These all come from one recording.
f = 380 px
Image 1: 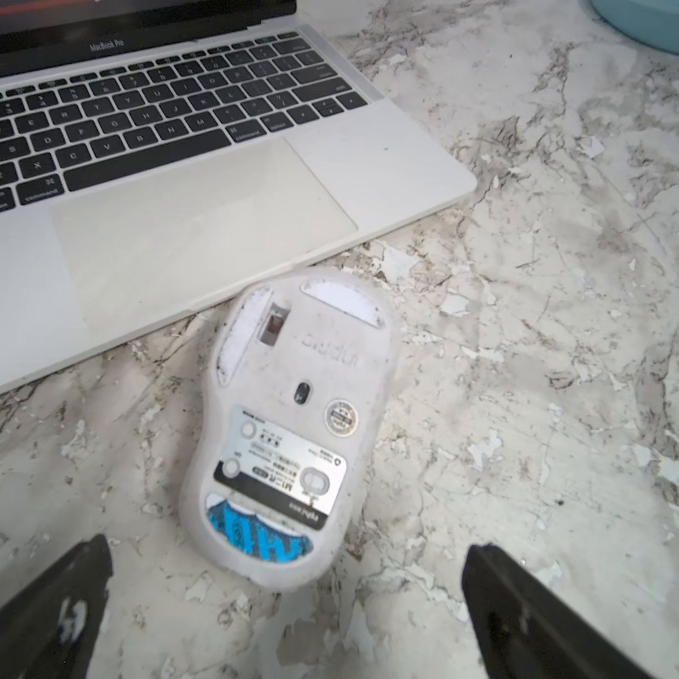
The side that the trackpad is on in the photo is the left.
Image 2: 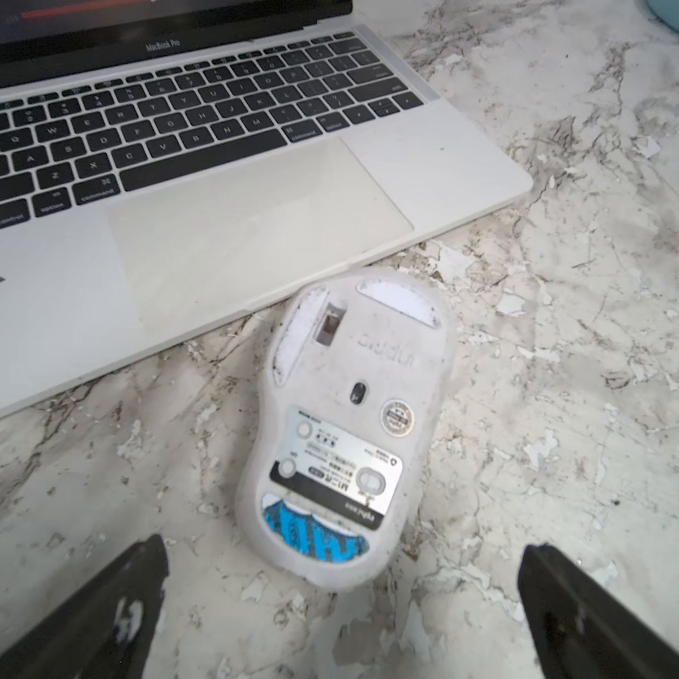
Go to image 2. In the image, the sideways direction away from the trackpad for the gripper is right.
